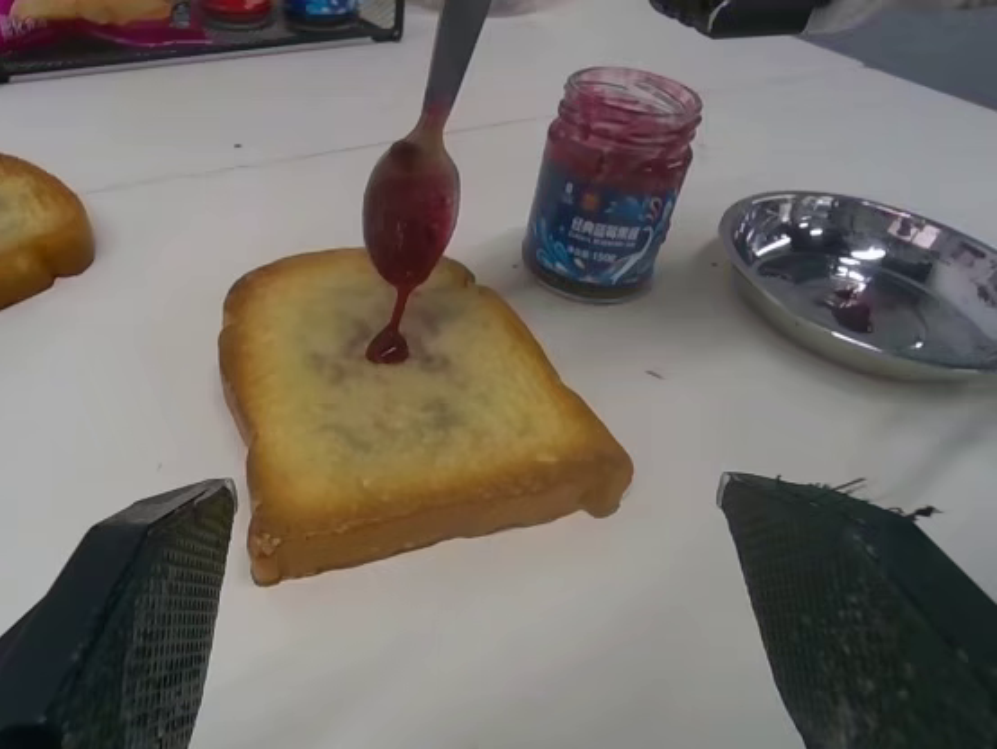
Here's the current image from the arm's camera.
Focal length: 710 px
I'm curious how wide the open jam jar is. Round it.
It measures about 2 inches.
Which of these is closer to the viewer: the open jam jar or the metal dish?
The open jam jar, it seems.
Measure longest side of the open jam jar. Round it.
Roughly 4 inches at its longest.
